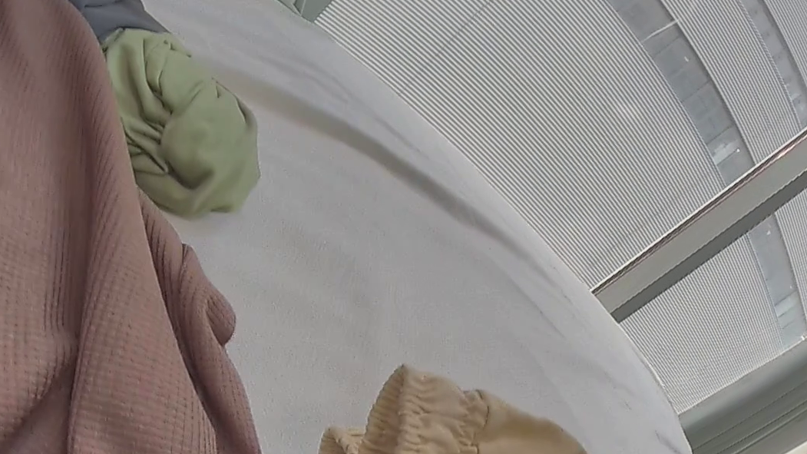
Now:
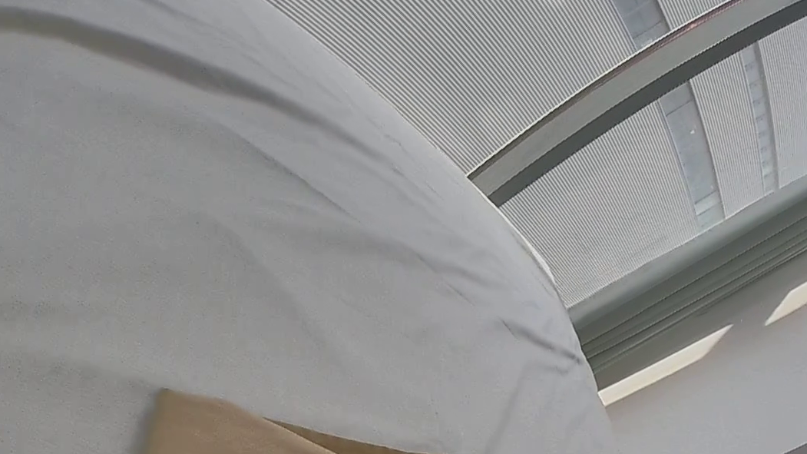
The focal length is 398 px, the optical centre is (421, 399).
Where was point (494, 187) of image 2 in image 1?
[614, 305]
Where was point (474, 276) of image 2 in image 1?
[629, 391]
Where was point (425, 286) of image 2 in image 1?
[613, 400]
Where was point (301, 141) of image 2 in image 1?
[522, 274]
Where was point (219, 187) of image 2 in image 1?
[508, 313]
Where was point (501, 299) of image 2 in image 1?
[646, 411]
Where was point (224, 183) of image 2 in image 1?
[509, 310]
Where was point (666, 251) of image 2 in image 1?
[765, 362]
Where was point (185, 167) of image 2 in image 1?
[488, 293]
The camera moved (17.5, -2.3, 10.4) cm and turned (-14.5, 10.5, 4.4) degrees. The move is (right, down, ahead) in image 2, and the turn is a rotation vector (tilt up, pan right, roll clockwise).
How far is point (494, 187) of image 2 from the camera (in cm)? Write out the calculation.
Match in image 1: (614, 305)
Lens distortion: too large to triangulate
Depth by eye ≈ 118.4 cm
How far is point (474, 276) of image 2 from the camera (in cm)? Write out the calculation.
Match in image 1: (629, 391)
Lens distortion: too large to triangulate
Depth by eye ≈ 65.9 cm
